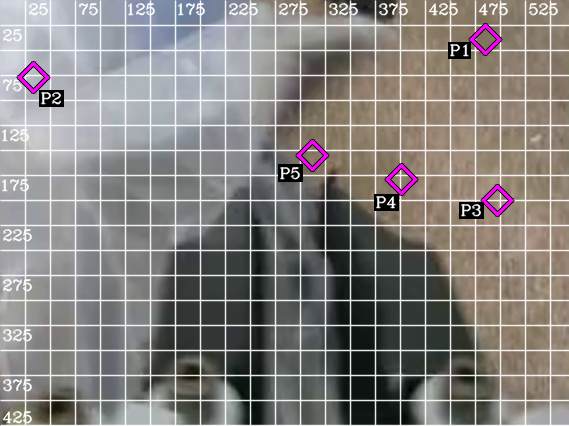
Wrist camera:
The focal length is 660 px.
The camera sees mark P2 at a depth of 19.7cm.
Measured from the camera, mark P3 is 50.6cm away.
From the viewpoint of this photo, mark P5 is 50.7cm away.
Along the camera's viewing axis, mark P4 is 50.9cm out.
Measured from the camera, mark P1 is 54.2cm away.
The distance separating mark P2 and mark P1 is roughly 42.4cm.
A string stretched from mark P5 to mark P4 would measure 6.9cm.
